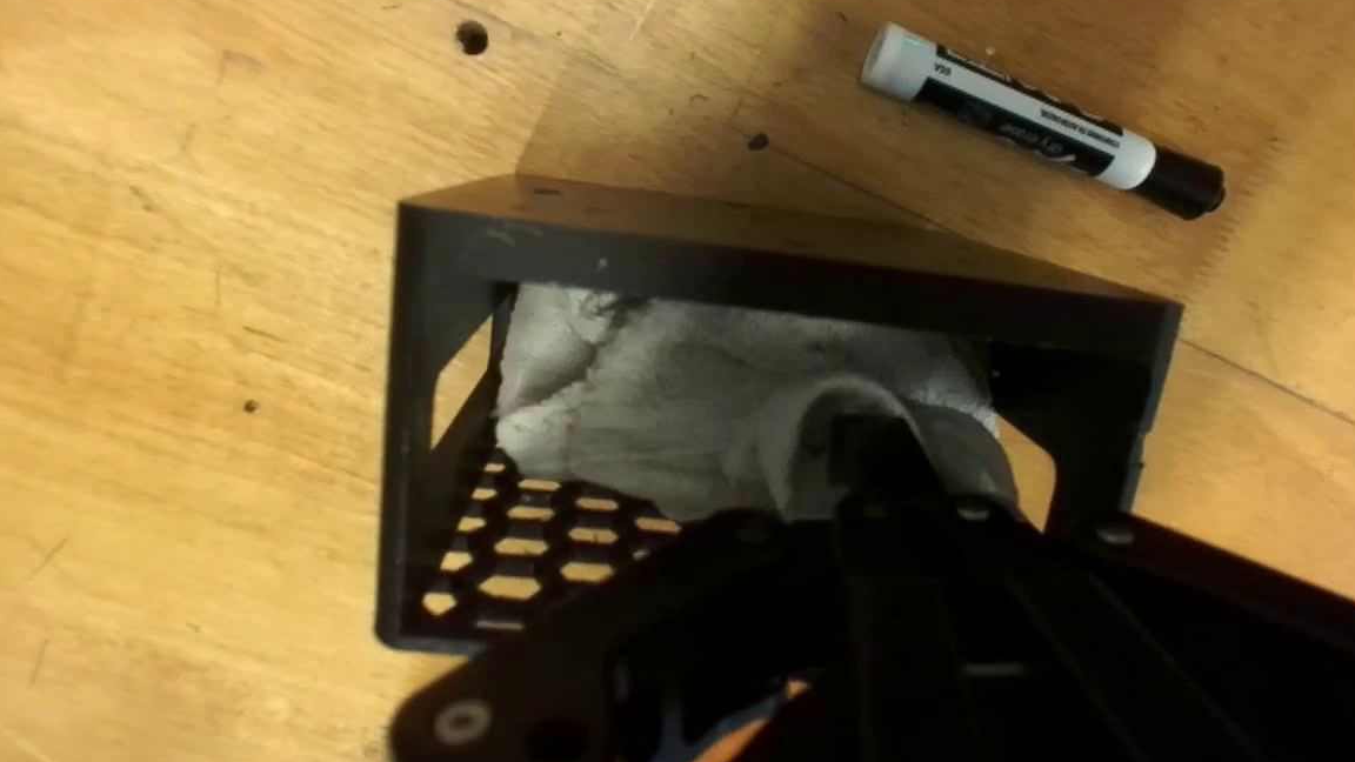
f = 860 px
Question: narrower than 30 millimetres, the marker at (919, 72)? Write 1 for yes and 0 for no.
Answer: 1

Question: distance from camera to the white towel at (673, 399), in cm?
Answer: 20.1 centimetres, roughly.

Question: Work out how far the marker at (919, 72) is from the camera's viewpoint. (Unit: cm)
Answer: I'd estimate 24.9 centimetres.

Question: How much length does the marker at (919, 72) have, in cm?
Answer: Best guess, 12.0 centimetres.

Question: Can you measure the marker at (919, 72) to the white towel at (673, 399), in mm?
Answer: Looks like 124 millimetres.

